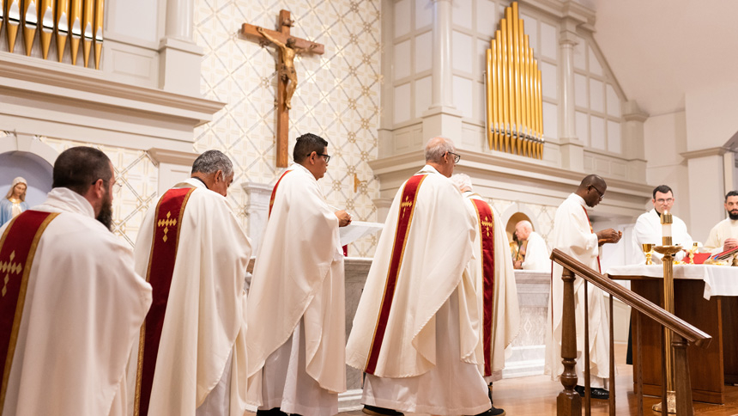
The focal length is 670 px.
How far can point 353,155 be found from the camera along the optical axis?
10.2 meters

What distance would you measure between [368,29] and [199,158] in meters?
7.27

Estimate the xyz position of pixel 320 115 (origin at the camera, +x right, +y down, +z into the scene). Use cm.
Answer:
(-72, -136, 986)

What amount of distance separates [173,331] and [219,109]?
15.6ft

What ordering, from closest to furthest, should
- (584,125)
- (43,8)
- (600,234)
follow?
(600,234) < (43,8) < (584,125)

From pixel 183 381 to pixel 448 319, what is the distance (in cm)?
171

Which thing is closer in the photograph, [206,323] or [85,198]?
[85,198]

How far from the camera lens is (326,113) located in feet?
32.6

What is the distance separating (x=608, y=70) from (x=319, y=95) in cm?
629

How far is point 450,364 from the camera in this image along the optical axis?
4207mm

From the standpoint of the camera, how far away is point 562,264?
4.01 metres

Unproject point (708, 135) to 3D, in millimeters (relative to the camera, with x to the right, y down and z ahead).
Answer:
(5984, -1279, 11781)

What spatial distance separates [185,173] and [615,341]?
329 inches

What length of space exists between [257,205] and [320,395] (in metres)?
5.10

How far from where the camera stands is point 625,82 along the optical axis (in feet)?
42.6

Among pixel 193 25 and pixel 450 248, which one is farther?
pixel 193 25

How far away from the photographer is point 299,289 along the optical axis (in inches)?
160

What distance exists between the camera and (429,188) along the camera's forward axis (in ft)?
14.5

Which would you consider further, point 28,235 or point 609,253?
point 609,253

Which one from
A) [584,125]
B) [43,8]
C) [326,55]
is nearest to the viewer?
[43,8]

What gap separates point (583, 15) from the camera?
12.2m

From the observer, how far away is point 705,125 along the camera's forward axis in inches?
466

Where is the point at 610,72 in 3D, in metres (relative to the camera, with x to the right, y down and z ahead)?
(4.70, -2.63, 13.00)
